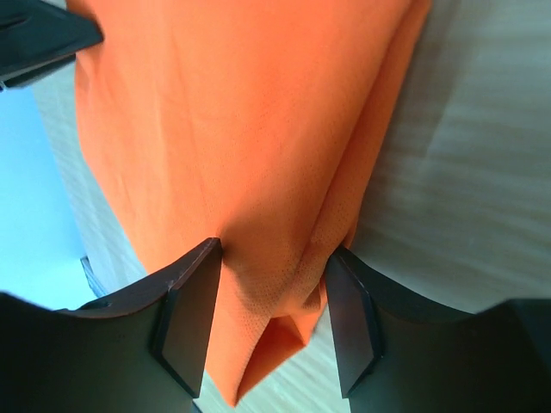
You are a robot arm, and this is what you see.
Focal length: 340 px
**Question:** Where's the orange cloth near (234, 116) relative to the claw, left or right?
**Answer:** left

